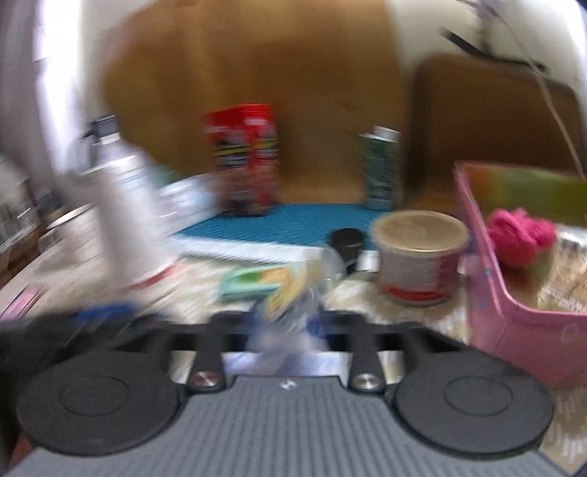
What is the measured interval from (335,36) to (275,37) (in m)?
0.115

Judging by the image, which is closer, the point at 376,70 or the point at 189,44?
the point at 376,70

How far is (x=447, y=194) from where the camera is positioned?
0.417 meters

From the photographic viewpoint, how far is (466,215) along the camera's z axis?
23.4cm

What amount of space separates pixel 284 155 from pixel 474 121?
369 millimetres

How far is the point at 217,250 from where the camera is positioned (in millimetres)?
354

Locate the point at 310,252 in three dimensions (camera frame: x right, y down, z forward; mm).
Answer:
(28, 20, 315)

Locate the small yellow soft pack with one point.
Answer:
(284, 294)

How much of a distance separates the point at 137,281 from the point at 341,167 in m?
0.398

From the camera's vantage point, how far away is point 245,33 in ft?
1.405

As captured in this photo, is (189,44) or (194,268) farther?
(189,44)

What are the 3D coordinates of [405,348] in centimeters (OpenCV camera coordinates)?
(3.5, 3.3, 6.9)

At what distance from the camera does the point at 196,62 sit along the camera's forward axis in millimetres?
492

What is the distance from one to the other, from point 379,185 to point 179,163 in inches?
18.85

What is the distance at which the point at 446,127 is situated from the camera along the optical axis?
37.8 cm

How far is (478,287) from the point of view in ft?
0.530

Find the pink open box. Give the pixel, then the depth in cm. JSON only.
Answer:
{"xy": [488, 286], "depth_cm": 13.2}

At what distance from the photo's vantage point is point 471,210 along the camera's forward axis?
0.678ft

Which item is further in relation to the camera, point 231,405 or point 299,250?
point 299,250
